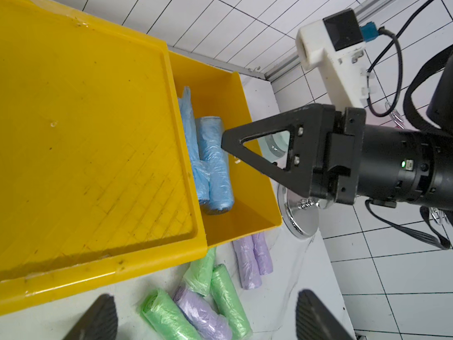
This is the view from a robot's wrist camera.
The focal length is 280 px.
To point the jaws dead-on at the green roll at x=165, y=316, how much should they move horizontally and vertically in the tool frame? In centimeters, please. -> To center the green roll at x=165, y=316 on the tool axis, the gripper moves 4.4 cm to the left and 27.3 cm down.
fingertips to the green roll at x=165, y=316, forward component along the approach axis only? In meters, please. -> It's 0.173 m.
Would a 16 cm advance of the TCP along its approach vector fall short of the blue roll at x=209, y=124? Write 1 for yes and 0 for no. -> 1
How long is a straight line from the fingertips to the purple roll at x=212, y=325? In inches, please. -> The gap is 14.9 in.
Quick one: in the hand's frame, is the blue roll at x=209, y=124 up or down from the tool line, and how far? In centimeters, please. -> The TCP, moving up or down in the gripper's own frame to center on the blue roll at x=209, y=124, needs to go 3.8 cm down.
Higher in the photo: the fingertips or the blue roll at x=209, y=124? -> The blue roll at x=209, y=124 is higher in the photo.
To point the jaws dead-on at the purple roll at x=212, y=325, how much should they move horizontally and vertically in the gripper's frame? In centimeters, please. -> Shift 2.0 cm to the right and 32.3 cm down.
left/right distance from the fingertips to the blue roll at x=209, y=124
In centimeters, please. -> It comes to 1.3 cm to the right.
